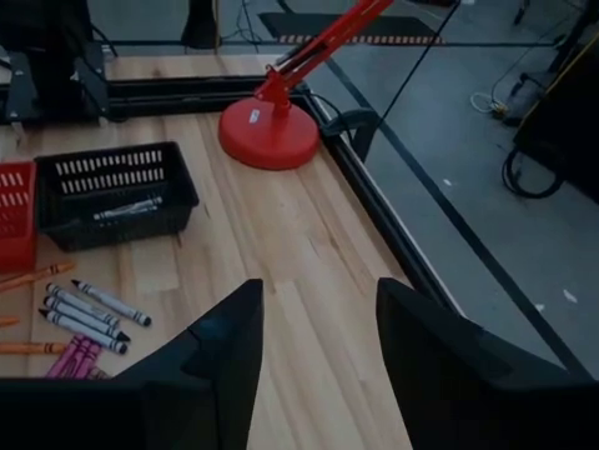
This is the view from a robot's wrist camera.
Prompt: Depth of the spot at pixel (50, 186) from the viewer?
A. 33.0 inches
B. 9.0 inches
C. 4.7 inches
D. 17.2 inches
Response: D. 17.2 inches

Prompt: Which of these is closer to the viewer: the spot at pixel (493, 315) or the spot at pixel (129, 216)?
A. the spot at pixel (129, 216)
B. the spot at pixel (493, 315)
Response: A. the spot at pixel (129, 216)

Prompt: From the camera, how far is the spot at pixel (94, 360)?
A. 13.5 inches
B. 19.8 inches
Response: A. 13.5 inches

